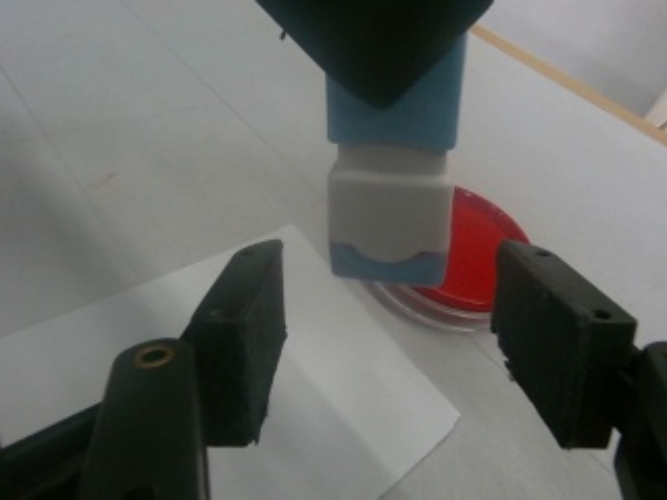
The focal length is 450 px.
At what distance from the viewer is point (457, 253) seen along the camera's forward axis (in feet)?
0.63

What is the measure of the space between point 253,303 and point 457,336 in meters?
0.12

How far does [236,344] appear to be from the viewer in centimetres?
7.0

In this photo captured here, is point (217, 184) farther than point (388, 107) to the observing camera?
Yes

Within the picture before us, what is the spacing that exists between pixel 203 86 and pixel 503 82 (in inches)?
9.46

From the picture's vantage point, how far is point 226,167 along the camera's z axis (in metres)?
0.22

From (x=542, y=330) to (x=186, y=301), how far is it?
123 millimetres

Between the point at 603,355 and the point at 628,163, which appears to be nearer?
the point at 603,355

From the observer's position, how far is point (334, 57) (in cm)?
6.4

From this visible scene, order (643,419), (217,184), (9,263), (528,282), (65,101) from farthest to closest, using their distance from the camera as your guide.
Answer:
(65,101) > (217,184) > (9,263) > (528,282) > (643,419)

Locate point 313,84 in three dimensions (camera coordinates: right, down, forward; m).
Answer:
(-0.013, -0.108, 0.295)

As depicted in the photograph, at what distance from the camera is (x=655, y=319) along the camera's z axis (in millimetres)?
207

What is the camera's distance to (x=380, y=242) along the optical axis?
0.09 metres

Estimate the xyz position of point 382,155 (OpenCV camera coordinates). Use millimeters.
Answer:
(9, -16, 78)

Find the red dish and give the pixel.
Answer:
(476, 261)

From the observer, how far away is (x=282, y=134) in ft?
0.81

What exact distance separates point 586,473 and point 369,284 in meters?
0.10

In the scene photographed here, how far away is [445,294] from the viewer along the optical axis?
0.562 ft
